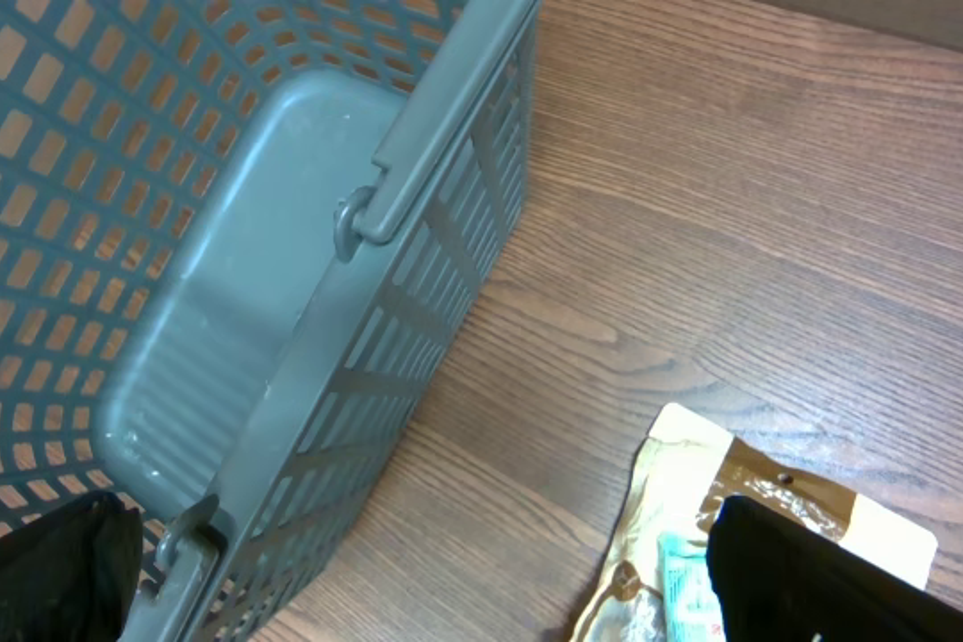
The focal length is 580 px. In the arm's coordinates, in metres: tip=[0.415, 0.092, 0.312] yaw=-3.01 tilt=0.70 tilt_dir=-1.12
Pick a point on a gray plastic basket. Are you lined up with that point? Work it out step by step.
Gray plastic basket: at (182, 195)
Going straight down, the gripper lands at: (527, 462)
Error right in the image ≈ -0.247 m
Error up in the image ≈ 0.194 m
Image right, in the arm's axes = (cos(yaw), sin(yaw)) = (cos(-3.01), sin(-3.01)) = (-0.991, -0.131)
Image up, in the arm's axes = (-sin(yaw), cos(yaw)) = (0.131, -0.991)
Move = error right × image right + error up × image up = -0.247 × (-0.991, -0.131) + 0.194 × (0.131, -0.991) = (0.270, -0.160) m
Goal = tip + move = (0.415, 0.092) + (0.270, -0.160) = (0.685, -0.068) m
Distance to move = √(0.270² + (-0.160)²) = 0.314 m
Lined up (within 0.02 m)? 0.314 ≥ 0.02, so no
